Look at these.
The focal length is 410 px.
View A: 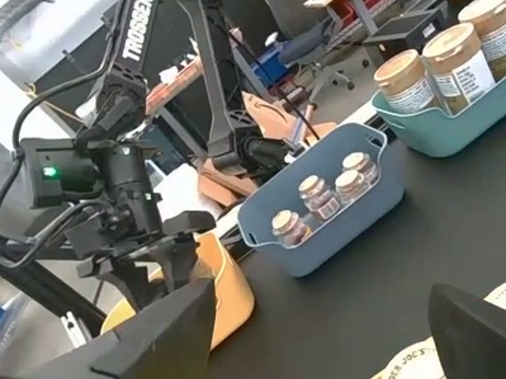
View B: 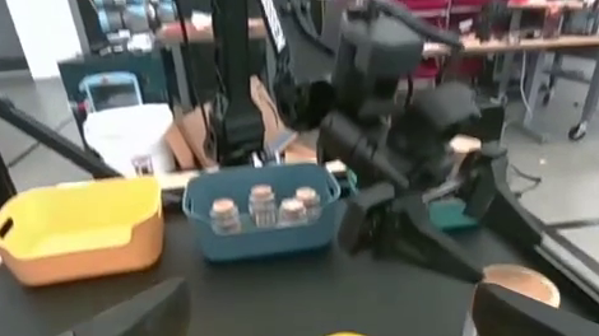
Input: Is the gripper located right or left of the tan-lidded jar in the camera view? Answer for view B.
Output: left
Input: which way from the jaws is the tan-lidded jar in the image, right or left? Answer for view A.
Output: right
